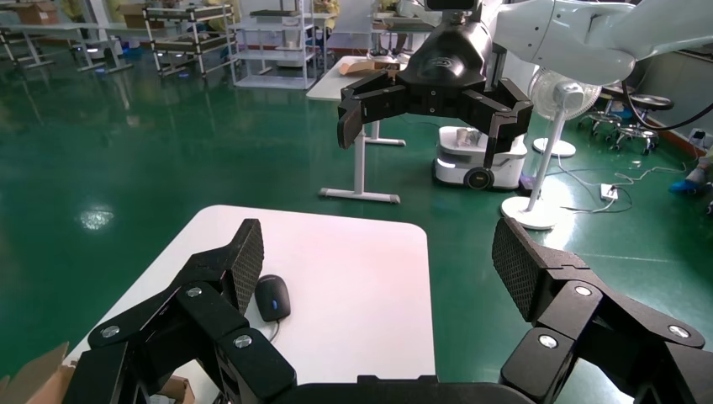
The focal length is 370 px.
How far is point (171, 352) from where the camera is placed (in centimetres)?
10.1

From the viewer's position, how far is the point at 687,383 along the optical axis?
0.075 meters

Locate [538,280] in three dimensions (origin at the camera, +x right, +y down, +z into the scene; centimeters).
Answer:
(6.0, 2.4, 12.0)

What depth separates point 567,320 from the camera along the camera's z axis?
92 millimetres

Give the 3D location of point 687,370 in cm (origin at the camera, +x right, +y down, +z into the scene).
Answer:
(7.1, 3.5, 7.8)

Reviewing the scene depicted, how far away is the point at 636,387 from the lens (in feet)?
0.318

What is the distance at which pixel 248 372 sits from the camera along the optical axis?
7.7cm

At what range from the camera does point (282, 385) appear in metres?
0.073

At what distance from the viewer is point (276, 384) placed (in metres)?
0.074

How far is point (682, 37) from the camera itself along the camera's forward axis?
464 millimetres

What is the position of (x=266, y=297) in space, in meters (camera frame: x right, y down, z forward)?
(-0.141, 0.140, 0.564)

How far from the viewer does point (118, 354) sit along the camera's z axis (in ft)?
0.273
